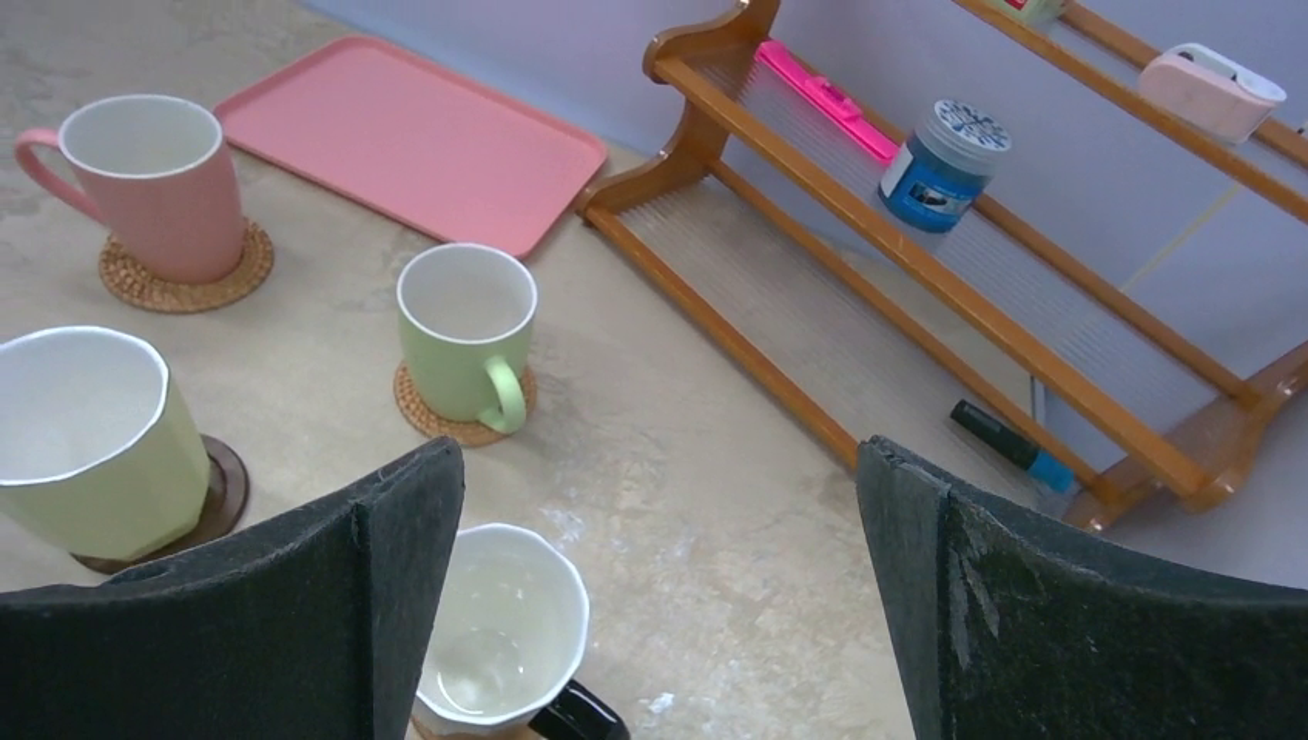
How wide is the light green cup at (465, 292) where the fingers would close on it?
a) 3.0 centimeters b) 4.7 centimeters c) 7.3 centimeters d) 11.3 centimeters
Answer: c
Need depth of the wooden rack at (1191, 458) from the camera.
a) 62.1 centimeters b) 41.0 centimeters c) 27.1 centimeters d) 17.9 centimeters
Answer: b
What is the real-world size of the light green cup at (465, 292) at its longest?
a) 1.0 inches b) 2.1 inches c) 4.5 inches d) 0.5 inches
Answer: c
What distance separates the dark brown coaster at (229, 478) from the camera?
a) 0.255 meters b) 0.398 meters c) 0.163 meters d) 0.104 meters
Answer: b
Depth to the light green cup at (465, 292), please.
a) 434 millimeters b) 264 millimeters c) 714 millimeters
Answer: a
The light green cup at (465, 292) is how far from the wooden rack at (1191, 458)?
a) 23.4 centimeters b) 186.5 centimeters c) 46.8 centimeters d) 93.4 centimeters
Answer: c
